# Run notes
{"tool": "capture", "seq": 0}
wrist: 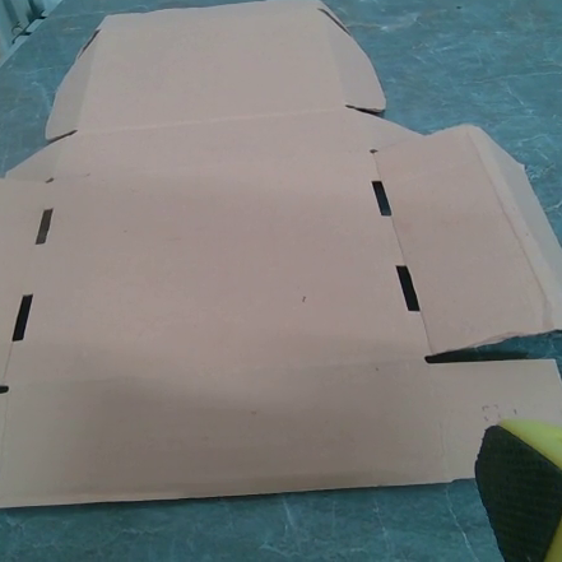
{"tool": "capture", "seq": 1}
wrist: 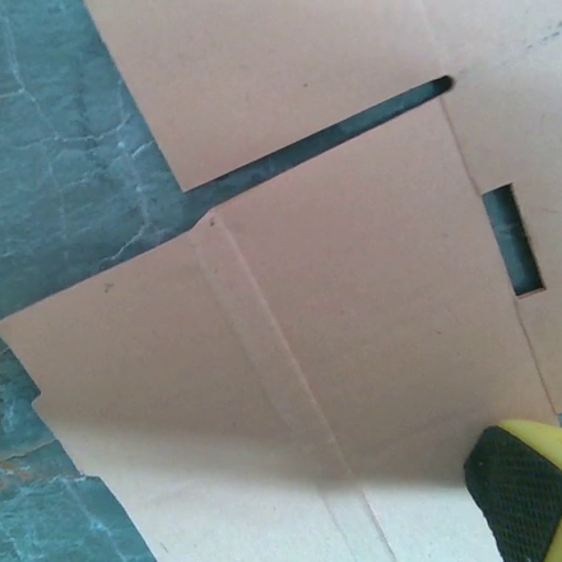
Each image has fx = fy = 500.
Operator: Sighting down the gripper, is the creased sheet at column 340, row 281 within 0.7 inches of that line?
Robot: Nope.
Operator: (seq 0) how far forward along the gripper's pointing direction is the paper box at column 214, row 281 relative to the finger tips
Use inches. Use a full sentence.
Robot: The approach-axis offset between the TCP and the paper box at column 214, row 281 is 4.0 inches.
